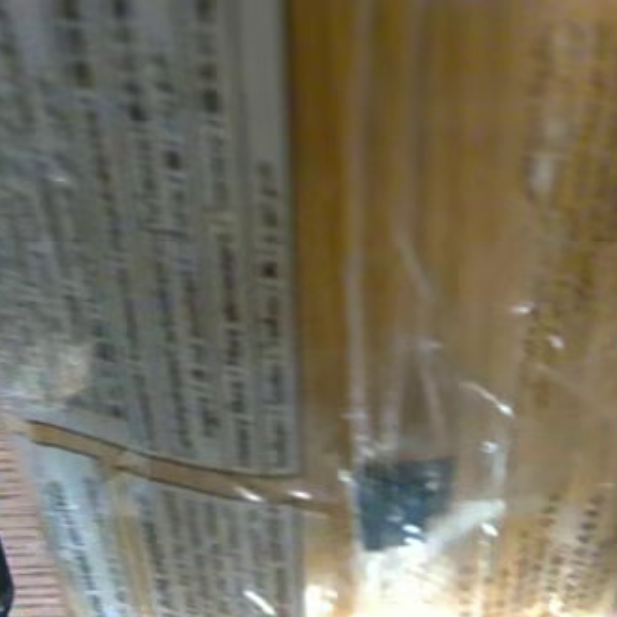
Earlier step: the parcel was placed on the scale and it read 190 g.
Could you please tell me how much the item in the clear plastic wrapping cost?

I'm sorry, but the photo doesn't show what it cost.

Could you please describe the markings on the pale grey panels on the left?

They are covered in rows of dark, blurry printed text that runs sideways.

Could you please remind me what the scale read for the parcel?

190 g

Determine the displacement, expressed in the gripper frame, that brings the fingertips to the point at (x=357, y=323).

Head 2 mm right, 52 mm up and 27 mm back.

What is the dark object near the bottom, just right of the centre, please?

A small dark, squarish patch, too blurry to identify

